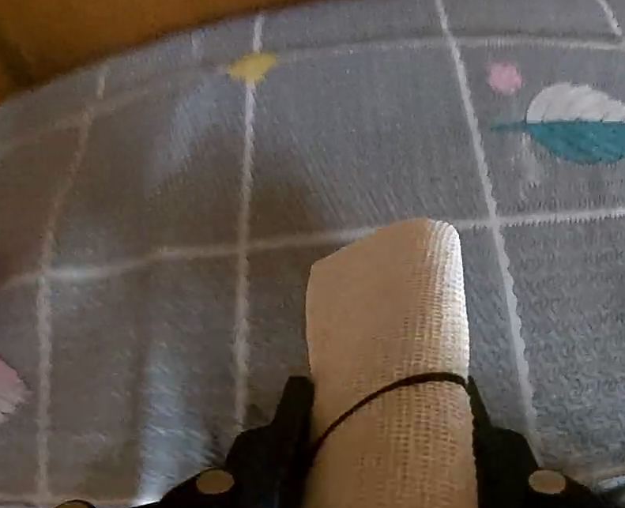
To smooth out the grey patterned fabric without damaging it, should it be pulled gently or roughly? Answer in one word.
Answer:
Gently
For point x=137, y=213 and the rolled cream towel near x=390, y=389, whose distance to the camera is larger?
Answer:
Probably point x=137, y=213.
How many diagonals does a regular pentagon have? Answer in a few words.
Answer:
Five diagonals
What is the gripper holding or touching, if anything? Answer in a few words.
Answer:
A cream cloth roll with a dark band
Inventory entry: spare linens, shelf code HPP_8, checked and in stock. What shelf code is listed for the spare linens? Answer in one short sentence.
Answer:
The shelf code is HPP_8.
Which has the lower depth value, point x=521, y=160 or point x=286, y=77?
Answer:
Point x=521, y=160 is closer to the camera.
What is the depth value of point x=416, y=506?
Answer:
It's about 8.0 cm away.
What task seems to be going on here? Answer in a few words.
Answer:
Picking up or placing a rolled cloth
